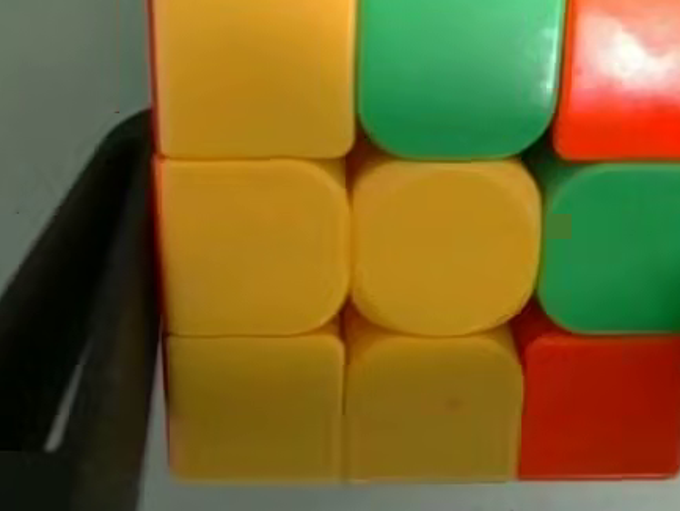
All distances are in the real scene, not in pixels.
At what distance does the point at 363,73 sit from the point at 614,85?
0.024 meters

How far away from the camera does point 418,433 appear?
0.111 meters

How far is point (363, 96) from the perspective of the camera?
95 mm

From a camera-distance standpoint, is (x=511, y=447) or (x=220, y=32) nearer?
(x=220, y=32)

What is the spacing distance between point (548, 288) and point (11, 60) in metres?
0.084

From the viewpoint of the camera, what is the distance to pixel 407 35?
0.093 meters

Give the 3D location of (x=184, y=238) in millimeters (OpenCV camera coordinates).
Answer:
(-15, -2, 101)

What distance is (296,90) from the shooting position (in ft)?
0.310

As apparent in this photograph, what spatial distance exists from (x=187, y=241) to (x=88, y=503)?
3.0cm

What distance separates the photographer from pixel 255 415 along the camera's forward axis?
4.30 inches

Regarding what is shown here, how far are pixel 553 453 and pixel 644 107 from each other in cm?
4.0

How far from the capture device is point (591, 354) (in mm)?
108

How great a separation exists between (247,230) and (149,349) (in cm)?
1.6

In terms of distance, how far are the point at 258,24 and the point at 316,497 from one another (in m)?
0.106

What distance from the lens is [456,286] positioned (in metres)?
0.104

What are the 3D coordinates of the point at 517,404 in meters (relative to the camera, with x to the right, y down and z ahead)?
(0.019, 0.016, 0.110)

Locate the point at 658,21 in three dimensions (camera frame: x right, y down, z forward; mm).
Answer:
(29, -22, 93)

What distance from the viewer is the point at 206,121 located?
0.096 m

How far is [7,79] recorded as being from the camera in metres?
0.144
